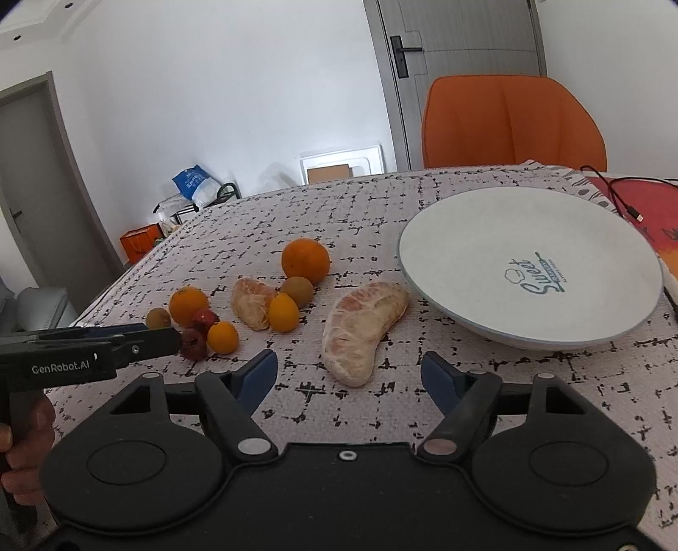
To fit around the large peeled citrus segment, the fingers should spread 39 mm.
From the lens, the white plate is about 235 mm away.
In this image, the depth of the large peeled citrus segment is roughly 205 mm.
